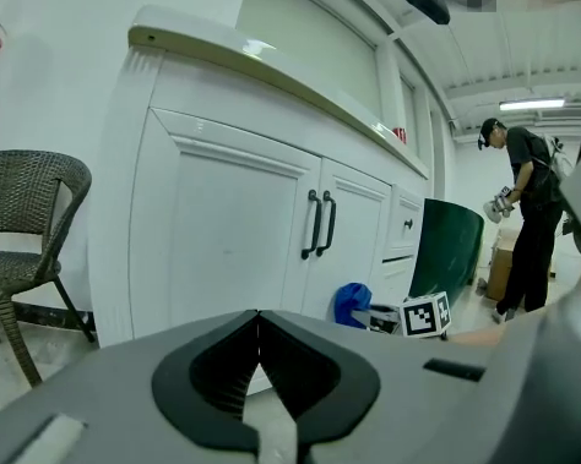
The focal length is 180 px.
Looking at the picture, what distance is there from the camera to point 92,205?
0.14m

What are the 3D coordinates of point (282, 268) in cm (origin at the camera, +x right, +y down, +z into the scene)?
(-1.3, 6.3, 31.6)

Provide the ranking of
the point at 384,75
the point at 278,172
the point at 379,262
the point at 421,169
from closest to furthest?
the point at 278,172 → the point at 379,262 → the point at 421,169 → the point at 384,75

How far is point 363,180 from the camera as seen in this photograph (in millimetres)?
425

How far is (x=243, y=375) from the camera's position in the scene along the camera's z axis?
0.09 meters

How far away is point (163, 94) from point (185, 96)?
0.094 ft

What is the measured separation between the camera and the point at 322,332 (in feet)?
0.28

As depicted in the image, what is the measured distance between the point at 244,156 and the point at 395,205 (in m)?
0.47

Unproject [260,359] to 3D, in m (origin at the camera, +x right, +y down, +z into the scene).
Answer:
(-0.016, 0.079, 0.102)

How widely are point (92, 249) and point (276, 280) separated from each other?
0.27m

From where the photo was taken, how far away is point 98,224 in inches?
5.62

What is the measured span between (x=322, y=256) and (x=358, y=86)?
70.36 inches

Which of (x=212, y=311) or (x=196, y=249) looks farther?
(x=212, y=311)

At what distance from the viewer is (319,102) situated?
0.30 m

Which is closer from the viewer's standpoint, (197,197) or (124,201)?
(124,201)

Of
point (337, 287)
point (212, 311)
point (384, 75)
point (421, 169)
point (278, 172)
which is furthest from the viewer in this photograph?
point (384, 75)

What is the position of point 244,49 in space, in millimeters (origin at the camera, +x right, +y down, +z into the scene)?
(-53, -251, 181)

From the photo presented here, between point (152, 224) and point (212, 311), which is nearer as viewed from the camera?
point (152, 224)

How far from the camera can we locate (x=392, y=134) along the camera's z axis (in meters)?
0.46

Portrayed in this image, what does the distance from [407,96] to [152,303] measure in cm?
328.6

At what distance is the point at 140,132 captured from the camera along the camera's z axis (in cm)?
15.5

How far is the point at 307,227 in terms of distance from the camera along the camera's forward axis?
0.33 m

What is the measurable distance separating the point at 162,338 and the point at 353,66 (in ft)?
6.96
